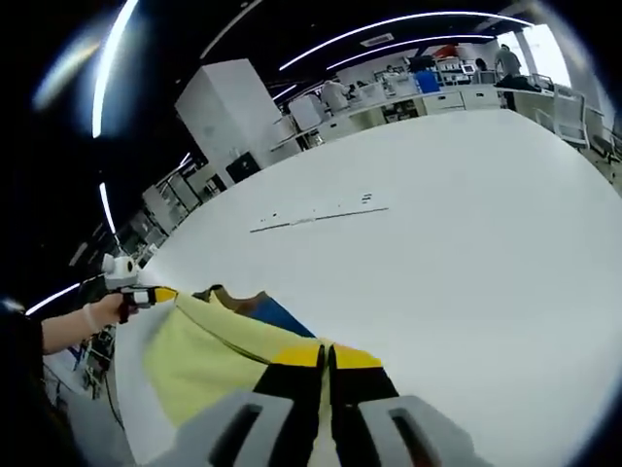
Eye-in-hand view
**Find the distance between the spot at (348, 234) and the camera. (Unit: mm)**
254 millimetres.

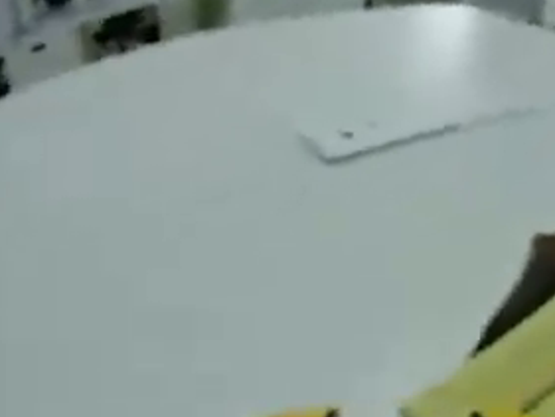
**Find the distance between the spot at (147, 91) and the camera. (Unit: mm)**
506 millimetres.

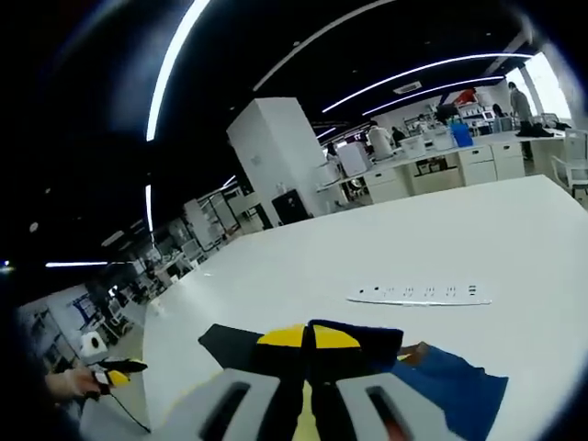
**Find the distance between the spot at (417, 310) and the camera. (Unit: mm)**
272 millimetres.

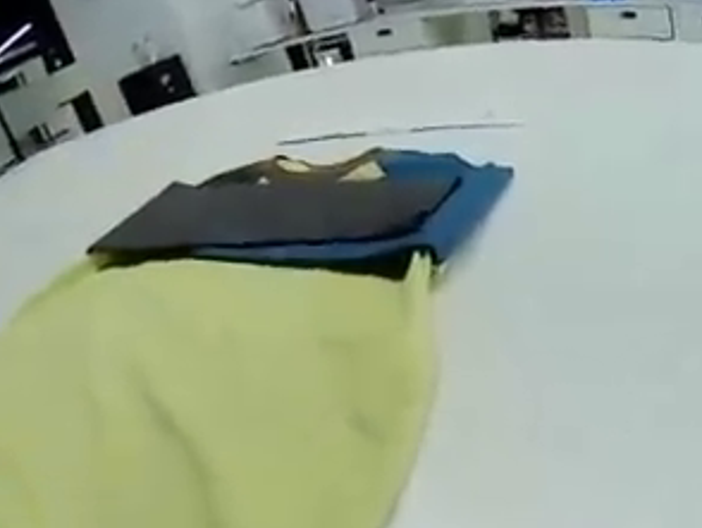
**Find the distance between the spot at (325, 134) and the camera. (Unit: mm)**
590 millimetres.

